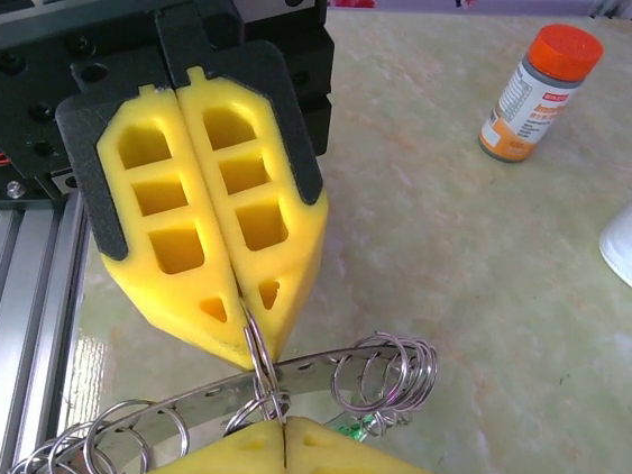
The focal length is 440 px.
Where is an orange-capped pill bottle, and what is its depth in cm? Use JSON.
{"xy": [562, 55], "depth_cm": 33.8}
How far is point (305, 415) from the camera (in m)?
0.276
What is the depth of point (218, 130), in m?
0.103
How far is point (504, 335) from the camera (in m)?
0.320
